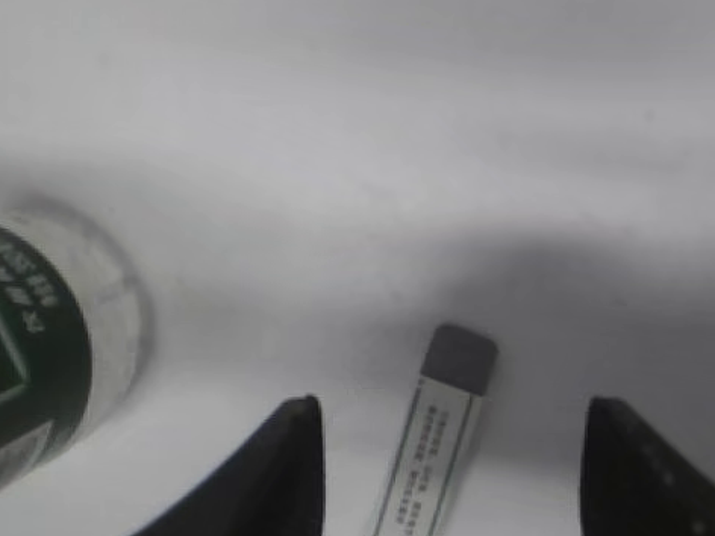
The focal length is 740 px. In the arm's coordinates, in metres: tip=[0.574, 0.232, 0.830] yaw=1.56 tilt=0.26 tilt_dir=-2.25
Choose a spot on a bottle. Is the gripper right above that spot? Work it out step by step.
Bottle: at (47, 309)
Where the gripper would land: (489, 369)
Error right in the image ≈ -0.079 m
Error up in the image ≈ 0.019 m
Image right, in the arm's axes = (cos(yaw), sin(yaw)) = (cos(1.56), sin(1.56)) = (0.011, 1.000)
Image up, in the arm's axes = (-sin(yaw), cos(yaw)) = (-1.000, 0.011)
Move = error right × image right + error up × image up = -0.079 × (0.011, 1.000) + 0.019 × (-1.000, 0.011) = (-0.020, -0.079) m
New position = tip + move = (0.574, 0.232) + (-0.020, -0.079) = (0.554, 0.153) m
Length of the move = √((-0.020)² + (-0.079)²) = 0.081 m
Lined up (within 0.02 m)? 0.081 ≥ 0.02, so no
